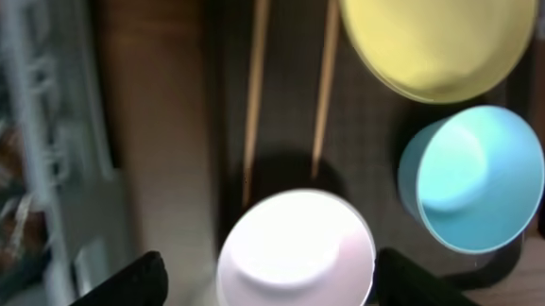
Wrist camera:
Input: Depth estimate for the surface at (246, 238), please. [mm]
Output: 253 mm
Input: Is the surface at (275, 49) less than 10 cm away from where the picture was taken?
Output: no
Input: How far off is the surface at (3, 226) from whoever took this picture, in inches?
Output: 8.6 in
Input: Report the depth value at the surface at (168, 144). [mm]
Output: 243 mm
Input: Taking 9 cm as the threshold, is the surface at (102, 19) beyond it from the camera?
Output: yes
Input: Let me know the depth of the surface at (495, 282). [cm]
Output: 31.4 cm
